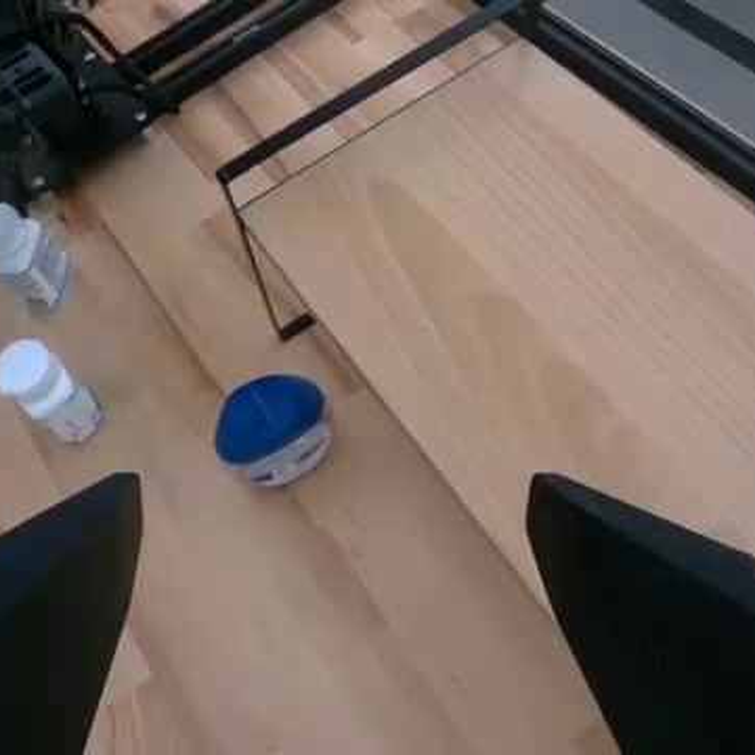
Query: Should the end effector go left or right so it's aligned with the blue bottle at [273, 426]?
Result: left
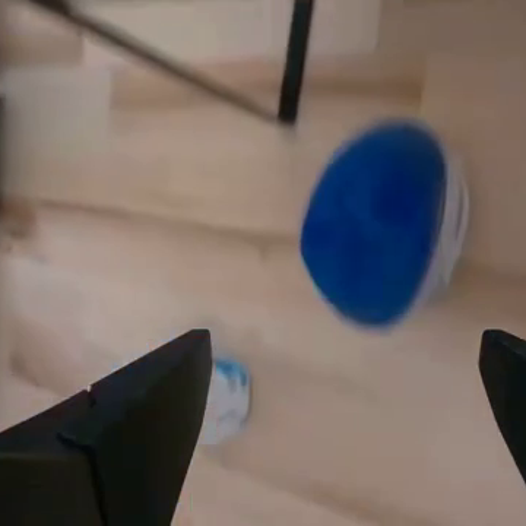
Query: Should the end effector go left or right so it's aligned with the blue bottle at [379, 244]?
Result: right
